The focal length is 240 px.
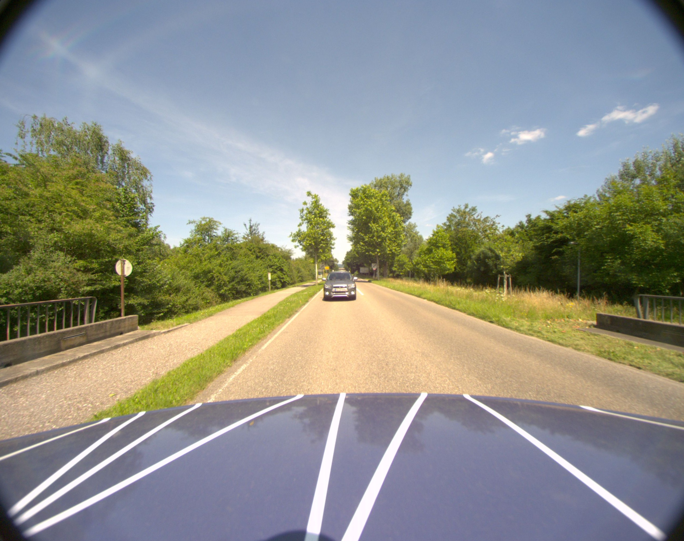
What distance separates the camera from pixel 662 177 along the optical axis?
42.7 feet

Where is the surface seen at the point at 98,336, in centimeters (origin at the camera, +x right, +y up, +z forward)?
(-544, -141, 532)

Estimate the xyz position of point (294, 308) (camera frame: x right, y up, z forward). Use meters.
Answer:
(-2.31, -1.63, 11.23)

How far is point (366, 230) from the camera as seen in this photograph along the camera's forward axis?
36.3 m

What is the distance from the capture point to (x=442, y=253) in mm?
25124

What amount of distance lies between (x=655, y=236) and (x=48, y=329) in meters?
26.5

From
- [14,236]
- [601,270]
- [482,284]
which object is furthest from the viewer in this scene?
[482,284]

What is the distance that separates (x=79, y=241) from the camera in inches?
266

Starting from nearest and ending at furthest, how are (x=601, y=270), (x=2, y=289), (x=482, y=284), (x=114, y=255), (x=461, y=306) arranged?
1. (x=2, y=289)
2. (x=114, y=255)
3. (x=461, y=306)
4. (x=601, y=270)
5. (x=482, y=284)

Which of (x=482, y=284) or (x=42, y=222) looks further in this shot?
(x=482, y=284)

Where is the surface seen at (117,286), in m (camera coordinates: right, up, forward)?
(-7.36, -0.44, 7.83)

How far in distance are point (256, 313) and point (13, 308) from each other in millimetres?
6665

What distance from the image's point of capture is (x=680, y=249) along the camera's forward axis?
12.7 m

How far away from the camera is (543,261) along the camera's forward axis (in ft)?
72.0

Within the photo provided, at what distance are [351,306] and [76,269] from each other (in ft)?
30.3

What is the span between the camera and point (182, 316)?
11.3m

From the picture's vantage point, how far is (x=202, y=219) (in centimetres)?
1717

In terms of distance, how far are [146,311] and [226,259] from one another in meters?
8.03

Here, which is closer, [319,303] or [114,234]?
[114,234]

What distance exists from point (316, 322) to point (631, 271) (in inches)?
776

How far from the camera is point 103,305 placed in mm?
7653

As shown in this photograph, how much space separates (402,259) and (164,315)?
43568 mm

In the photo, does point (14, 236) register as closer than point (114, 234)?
Yes
